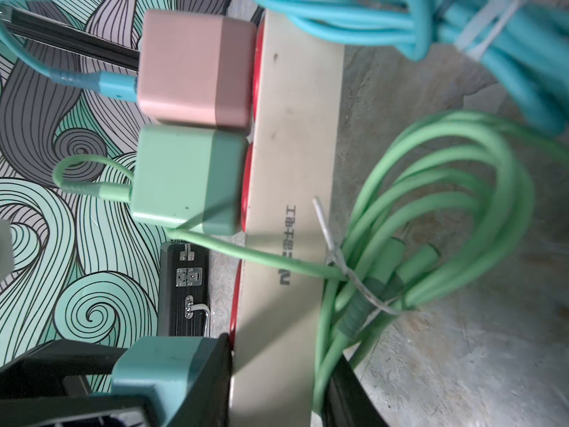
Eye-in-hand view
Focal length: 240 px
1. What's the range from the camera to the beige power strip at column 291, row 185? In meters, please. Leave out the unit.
0.078
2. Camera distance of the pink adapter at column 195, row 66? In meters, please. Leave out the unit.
0.082
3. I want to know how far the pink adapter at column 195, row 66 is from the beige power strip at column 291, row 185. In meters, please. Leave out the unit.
0.052
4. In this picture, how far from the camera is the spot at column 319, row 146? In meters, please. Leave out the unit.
0.078
